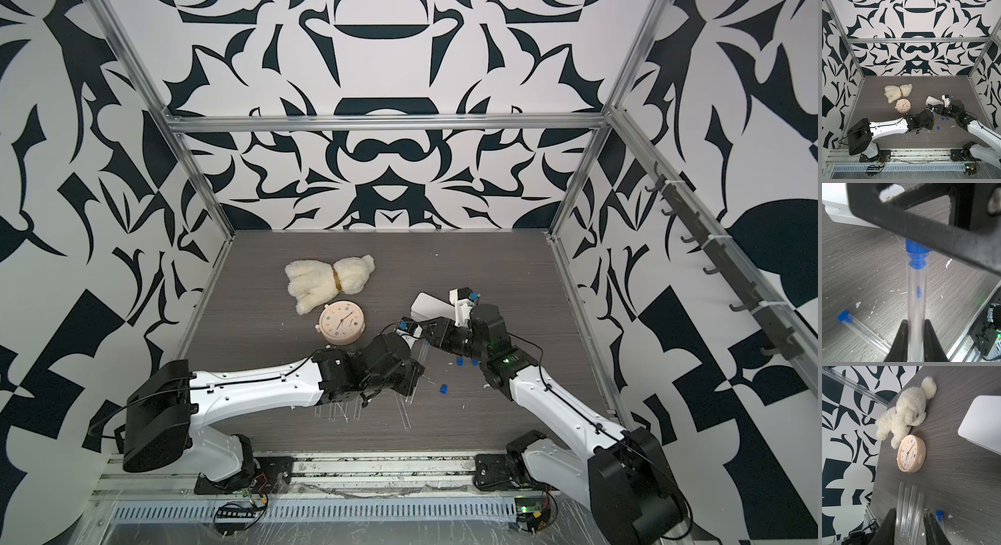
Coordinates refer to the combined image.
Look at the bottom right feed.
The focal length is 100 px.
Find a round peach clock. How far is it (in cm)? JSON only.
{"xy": [911, 453], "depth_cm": 33.2}
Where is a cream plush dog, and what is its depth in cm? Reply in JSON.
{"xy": [905, 412], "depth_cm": 30.0}
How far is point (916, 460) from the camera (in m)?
0.30
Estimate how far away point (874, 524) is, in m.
0.52
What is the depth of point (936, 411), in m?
0.32
